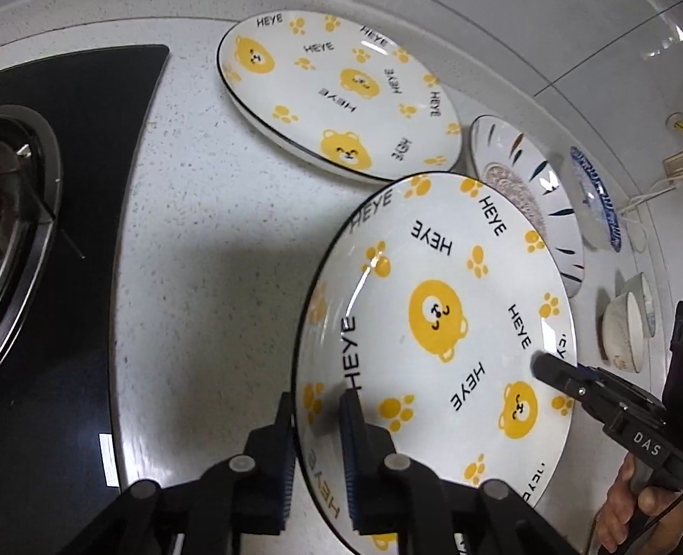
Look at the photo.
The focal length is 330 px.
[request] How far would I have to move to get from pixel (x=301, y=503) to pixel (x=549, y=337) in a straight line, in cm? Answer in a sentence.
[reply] The real-world distance between pixel (x=301, y=503) and pixel (x=549, y=337) is approximately 19.4 cm.
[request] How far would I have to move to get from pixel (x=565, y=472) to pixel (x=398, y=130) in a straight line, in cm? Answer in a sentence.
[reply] The real-world distance between pixel (x=565, y=472) and pixel (x=398, y=130) is approximately 38.6 cm.
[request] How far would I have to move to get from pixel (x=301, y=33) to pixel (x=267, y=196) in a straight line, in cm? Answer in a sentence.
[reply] The real-world distance between pixel (x=301, y=33) and pixel (x=267, y=196) is approximately 17.0 cm.
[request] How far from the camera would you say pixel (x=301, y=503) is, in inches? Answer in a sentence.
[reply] From where the picture was taken, pixel (x=301, y=503) is about 5.6 in away.
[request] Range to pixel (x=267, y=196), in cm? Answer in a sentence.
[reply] The depth of pixel (x=267, y=196) is 18.1 cm.
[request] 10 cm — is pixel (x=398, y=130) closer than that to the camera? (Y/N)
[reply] N
